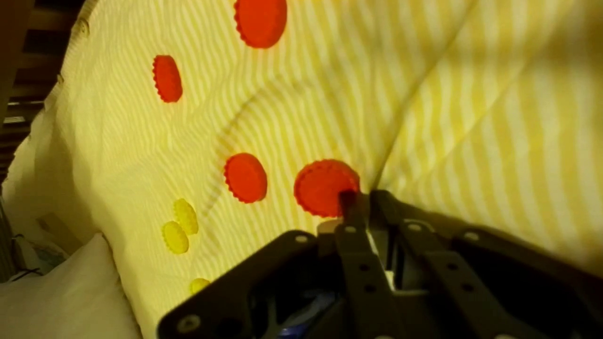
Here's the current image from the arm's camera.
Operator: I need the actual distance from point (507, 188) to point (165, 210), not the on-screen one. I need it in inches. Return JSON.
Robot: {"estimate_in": 11.0}
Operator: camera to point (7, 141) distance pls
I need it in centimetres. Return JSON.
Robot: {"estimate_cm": 63.3}
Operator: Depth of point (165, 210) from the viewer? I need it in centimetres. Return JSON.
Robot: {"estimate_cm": 31.3}
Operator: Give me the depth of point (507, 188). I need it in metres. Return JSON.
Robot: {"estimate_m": 0.113}
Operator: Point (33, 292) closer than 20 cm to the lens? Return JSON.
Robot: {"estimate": false}
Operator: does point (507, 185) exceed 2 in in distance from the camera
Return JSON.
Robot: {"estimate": true}
